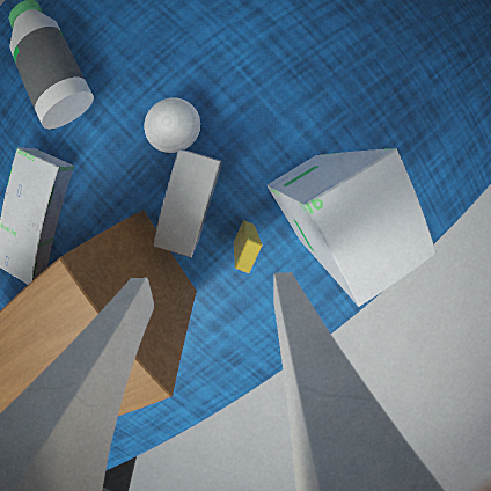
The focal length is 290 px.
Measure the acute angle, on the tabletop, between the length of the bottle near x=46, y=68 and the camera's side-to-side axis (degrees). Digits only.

61

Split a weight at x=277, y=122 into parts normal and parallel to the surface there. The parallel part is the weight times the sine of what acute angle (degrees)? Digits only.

0

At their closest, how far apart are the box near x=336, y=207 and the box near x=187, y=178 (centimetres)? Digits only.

3.7

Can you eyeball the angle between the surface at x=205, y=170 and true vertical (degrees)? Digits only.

90

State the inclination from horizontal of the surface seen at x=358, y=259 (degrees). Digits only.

0

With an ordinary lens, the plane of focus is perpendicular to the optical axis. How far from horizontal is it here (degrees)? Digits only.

16

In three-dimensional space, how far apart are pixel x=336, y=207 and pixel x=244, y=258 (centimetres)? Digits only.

7.6

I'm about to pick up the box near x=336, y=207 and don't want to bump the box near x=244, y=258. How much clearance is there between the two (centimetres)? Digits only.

2.5

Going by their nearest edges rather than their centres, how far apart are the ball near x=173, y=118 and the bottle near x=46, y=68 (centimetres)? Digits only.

5.2

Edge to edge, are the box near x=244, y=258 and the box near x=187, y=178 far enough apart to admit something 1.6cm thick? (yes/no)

Yes.

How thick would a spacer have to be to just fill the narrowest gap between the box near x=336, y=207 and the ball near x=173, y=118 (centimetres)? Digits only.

6.2

